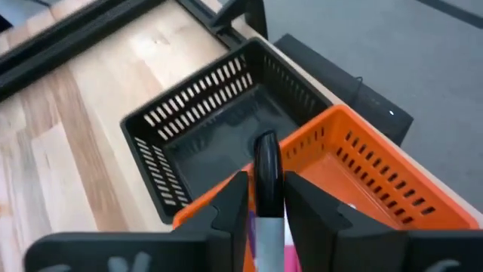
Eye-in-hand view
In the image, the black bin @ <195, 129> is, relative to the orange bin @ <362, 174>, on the left.
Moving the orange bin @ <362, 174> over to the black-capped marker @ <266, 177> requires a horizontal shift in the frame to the left.
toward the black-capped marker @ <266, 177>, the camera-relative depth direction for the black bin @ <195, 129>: closer
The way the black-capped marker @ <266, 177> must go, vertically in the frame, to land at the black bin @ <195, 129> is up.
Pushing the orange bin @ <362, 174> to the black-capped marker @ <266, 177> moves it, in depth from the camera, closer
